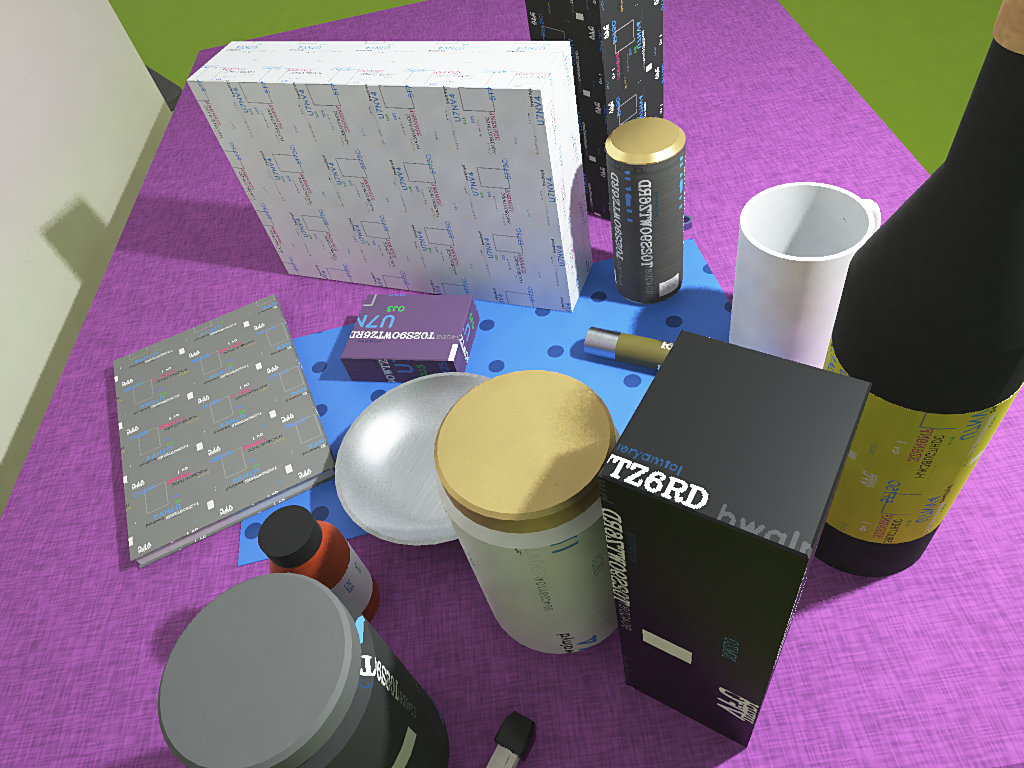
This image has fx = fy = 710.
The scene depth at the box at column 721, row 520 is two hundred nine millimetres.
The jar at column 293, row 686 has a depth from the camera of two hundred fifty-seven millimetres.
Seen from the camera, the spot at column 608, row 117 lies at a depth of five hundred fifty-nine millimetres.
Looking through the camera, the bottle at column 317, row 556 is about three hundred seventy-six millimetres away.
